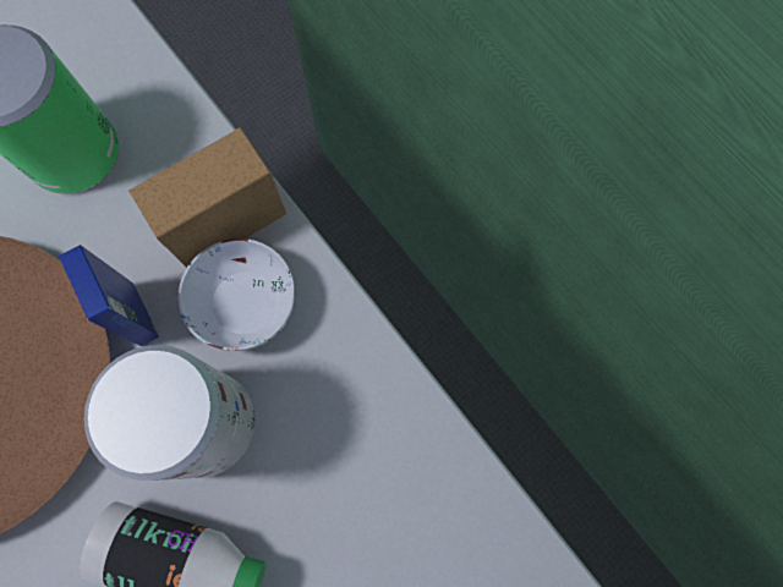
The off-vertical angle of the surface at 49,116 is 0 deg.
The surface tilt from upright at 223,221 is 0 deg.
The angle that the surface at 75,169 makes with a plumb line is 0 deg.
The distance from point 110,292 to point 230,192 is 9.8 cm.
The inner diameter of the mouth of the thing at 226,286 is 7.7 cm.
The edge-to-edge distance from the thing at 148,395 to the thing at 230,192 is 7.7 cm.
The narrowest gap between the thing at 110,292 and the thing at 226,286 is 2.6 cm.
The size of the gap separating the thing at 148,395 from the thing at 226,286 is 1.3 cm.
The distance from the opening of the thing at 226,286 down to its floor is 2.7 cm.
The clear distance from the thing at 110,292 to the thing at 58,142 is 8.5 cm.
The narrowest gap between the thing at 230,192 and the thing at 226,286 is 0.4 cm.
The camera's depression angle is 75 deg.
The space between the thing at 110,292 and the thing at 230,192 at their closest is 3.9 cm.
